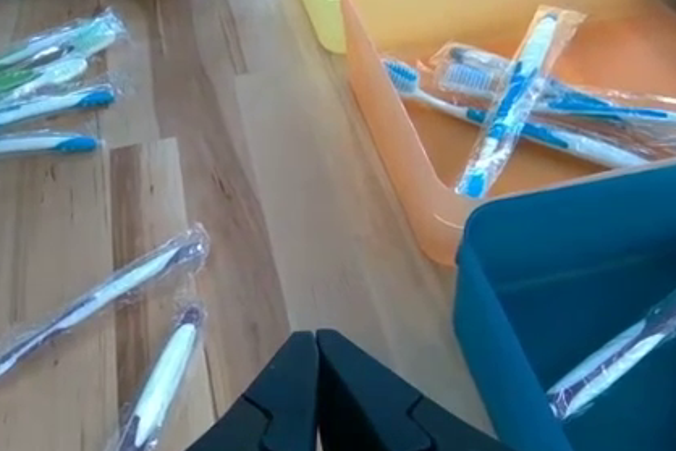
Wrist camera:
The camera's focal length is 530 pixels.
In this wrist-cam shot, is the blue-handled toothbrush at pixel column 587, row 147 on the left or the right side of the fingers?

Right.

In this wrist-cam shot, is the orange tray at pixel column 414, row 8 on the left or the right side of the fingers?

Right.

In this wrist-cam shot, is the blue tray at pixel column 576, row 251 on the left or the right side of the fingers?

Right.

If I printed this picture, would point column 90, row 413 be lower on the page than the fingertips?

Yes.

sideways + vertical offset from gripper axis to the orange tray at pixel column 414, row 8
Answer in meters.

Right by 0.081 meters; up by 0.088 meters.

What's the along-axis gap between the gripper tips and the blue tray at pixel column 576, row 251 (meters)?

0.137 meters.

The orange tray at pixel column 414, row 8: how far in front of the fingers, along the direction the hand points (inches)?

10.9 inches.

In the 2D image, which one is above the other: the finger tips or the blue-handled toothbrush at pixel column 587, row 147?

The blue-handled toothbrush at pixel column 587, row 147.

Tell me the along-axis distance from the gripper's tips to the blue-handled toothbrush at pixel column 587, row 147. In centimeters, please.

20.1 centimeters.

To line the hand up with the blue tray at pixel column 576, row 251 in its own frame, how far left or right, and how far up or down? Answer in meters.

Right by 0.133 meters; down by 0.028 meters.

